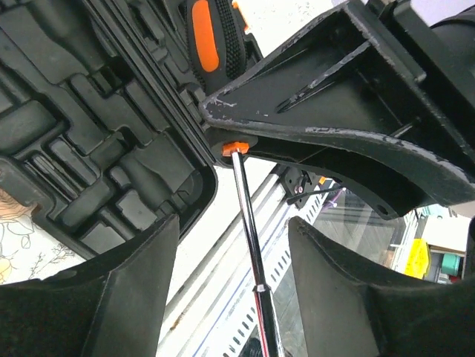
The tool case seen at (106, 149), left or right of the fingertips, and how much? Report lengths in cm. A rough figure will do. Digits only. Positive means right.
-11
How much farther forward along the approach axis is the tool case than the fingertips? Report lengths in cm. A rough figure will do. Digits only.
10
